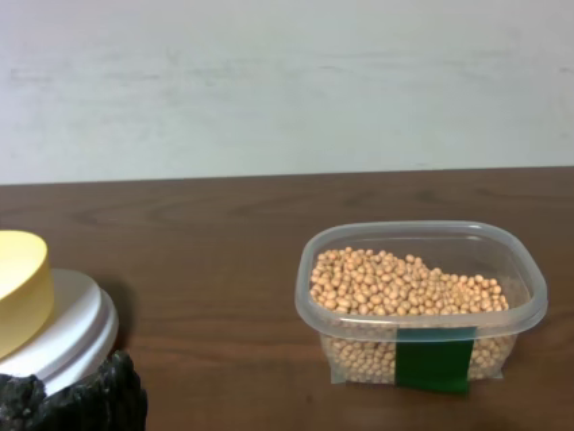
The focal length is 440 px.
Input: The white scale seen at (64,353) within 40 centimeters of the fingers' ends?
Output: yes
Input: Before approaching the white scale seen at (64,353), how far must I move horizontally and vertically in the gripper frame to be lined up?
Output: 18.9 centimeters left, then 11.3 centimeters down
